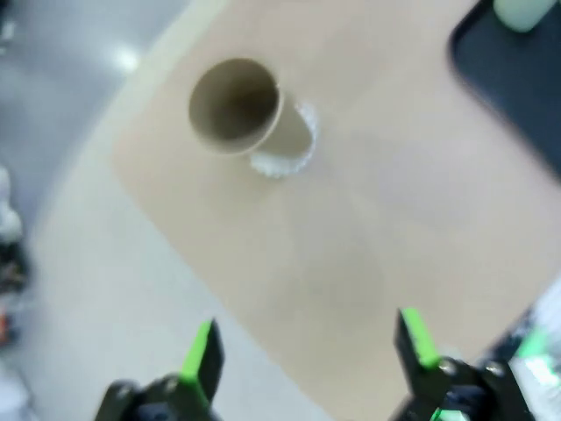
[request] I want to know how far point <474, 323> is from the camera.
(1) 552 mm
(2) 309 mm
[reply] 2
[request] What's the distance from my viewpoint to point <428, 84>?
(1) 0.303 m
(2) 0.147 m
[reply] 1
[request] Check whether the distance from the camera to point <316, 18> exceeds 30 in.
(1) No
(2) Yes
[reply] 1
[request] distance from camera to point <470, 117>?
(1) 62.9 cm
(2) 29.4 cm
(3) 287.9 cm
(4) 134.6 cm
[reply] 2
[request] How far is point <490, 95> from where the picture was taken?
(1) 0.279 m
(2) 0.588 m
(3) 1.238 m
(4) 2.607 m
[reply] 1
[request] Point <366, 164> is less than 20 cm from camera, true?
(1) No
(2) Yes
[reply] 1
